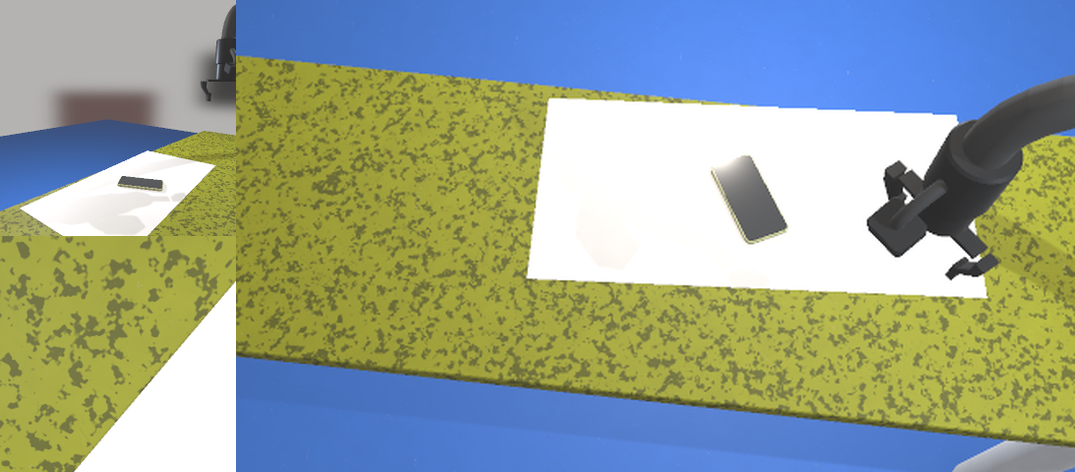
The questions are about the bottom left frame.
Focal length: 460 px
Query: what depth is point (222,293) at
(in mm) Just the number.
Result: 369
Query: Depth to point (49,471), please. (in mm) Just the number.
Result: 409
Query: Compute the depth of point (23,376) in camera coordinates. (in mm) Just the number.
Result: 388
